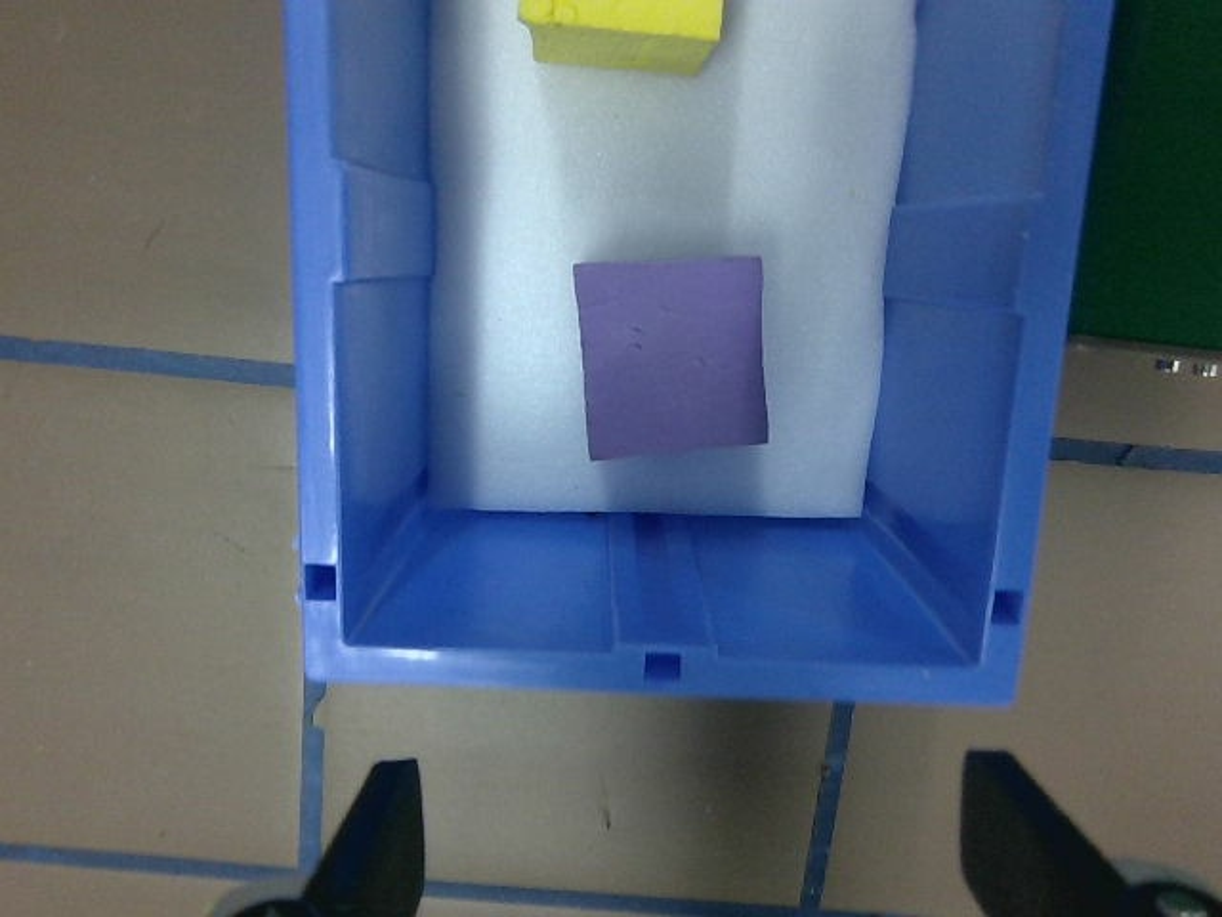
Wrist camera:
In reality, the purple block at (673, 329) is 5.6 cm wide.
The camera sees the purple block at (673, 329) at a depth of 27.8 cm.
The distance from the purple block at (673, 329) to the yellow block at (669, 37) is 8.8 cm.
